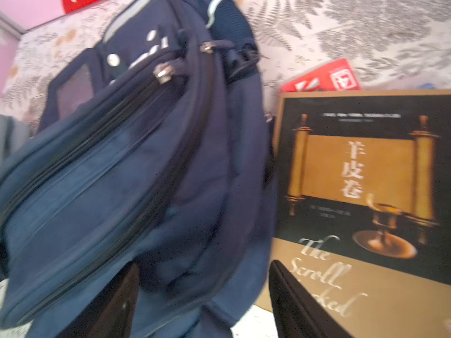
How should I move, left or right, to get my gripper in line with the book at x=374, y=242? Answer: Right.
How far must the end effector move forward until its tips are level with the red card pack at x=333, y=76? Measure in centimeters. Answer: 17.5cm.
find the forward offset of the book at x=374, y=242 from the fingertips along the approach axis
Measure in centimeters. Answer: 5.0cm.
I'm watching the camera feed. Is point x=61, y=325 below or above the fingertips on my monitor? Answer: Below.
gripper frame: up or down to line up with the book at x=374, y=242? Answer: Down.
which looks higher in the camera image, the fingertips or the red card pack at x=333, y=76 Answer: The red card pack at x=333, y=76.
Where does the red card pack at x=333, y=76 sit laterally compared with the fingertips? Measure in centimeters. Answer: Right by 15.3cm.
